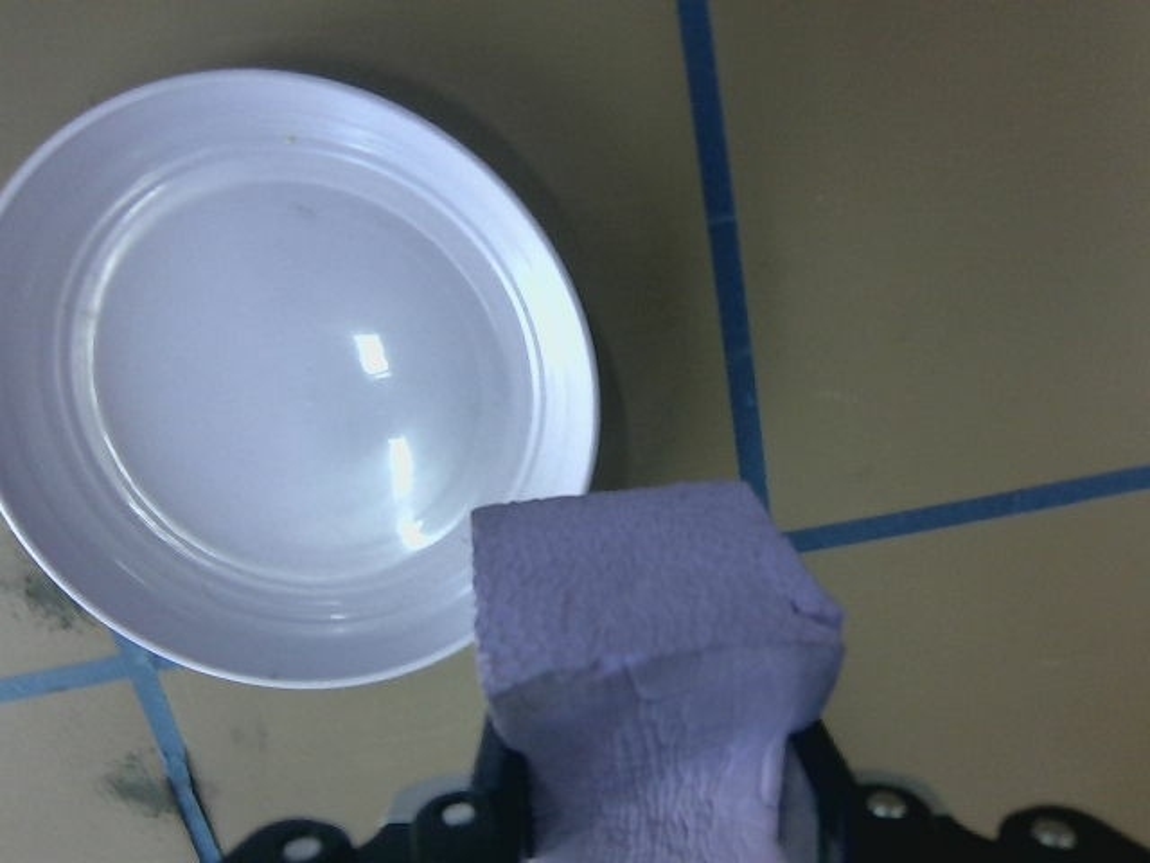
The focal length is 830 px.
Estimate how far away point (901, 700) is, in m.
0.335
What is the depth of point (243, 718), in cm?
32.0
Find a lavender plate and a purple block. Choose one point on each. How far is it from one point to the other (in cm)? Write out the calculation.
Lavender plate: at (268, 358), depth ≈ 27.8 cm
Purple block: at (649, 667), depth ≈ 12.6 cm
Offset in the image plane ≈ 13.0 cm
Depth offset = 27.8 - 12.6 = 15.2 cm
Straight-line distance = sqrt(offset in the image plane^2 + depth offset^2) = sqrt(13.0^2 + 15.2^2) = 20.0 cm
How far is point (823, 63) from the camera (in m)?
0.264
